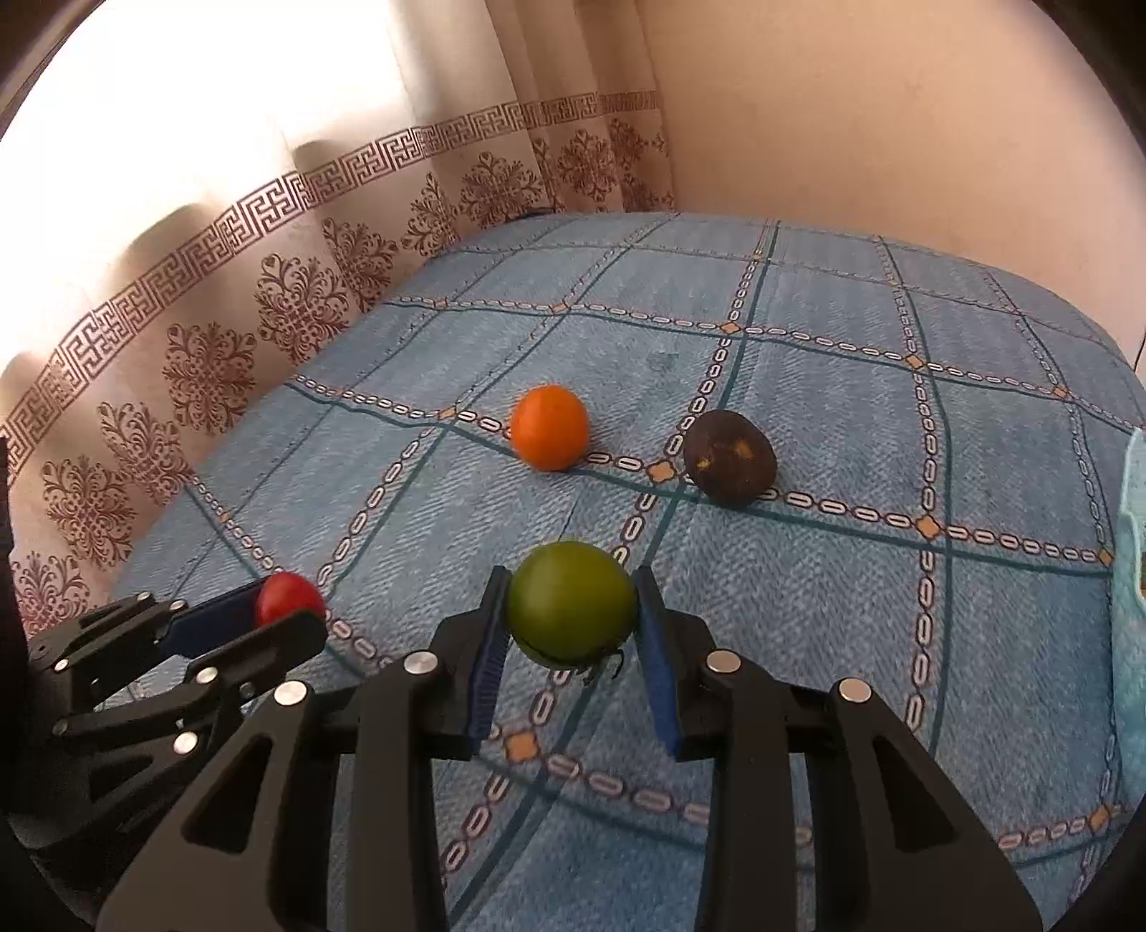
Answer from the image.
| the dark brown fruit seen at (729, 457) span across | 4.2 cm |
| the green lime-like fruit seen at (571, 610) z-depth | 10.2 cm |
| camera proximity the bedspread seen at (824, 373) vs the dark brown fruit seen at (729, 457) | The dark brown fruit |
